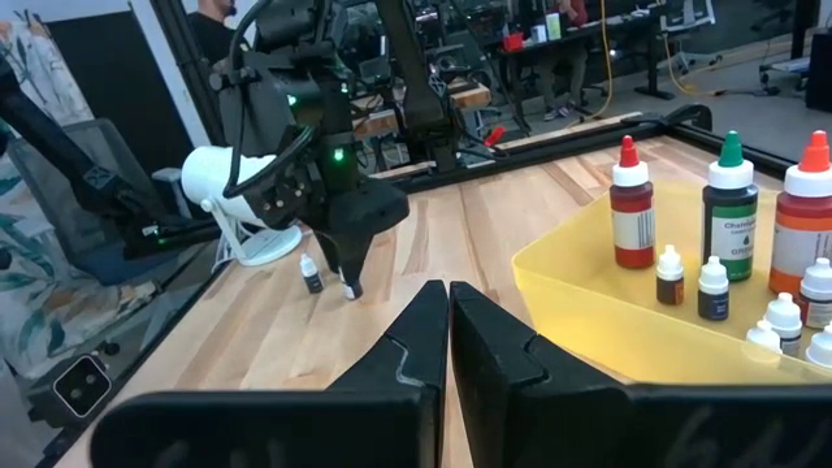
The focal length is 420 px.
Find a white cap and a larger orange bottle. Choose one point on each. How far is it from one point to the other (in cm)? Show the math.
White cap: pixel (715, 273), depth: about 29.5 cm
Larger orange bottle: pixel (804, 200), depth: about 27.6 cm
Difference across the image: about 6.7 cm
Depth difference = 29.5 - 27.6 = 1.9 cm
Distance = sqrt(difference across the image^2 + depth difference^2) = sqrt(6.7^2 + 1.9^2) = 7.0 cm
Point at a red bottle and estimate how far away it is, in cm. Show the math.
Position in the image: (631, 190)
Opposite edges: (627, 135), (636, 268)
Apparent size = sqrt((636 - 627)^2 + (268 - 135)^2) = 133 px
True size: about 12.0 cm
Distance = focal length * true size / apparent size = 420 * 12.0 / 133 = 37.9 cm
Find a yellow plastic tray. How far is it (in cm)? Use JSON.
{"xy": [599, 313], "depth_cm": 27.2}
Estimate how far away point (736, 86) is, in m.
3.611
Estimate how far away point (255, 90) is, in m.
0.329
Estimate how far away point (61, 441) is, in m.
0.364
